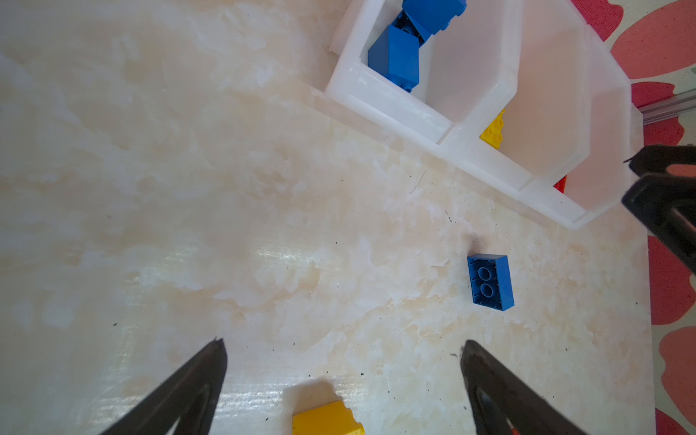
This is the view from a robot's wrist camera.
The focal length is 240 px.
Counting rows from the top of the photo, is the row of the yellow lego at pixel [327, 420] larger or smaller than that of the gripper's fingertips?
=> larger
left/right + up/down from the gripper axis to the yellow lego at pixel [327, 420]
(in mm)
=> left: 10, then down: 110
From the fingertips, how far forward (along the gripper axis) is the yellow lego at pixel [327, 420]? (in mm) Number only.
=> 30
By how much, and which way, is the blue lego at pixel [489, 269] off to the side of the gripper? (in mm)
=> right: 151
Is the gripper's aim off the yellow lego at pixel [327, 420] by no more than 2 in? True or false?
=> false
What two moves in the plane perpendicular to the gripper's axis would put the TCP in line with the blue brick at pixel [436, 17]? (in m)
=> right: 0.081, then up: 0.133
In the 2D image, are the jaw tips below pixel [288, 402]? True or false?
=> false
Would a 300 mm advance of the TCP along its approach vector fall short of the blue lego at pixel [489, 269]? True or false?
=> false
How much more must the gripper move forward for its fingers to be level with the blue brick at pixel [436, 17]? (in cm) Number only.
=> 18.8
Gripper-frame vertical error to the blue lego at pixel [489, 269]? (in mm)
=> down: 72
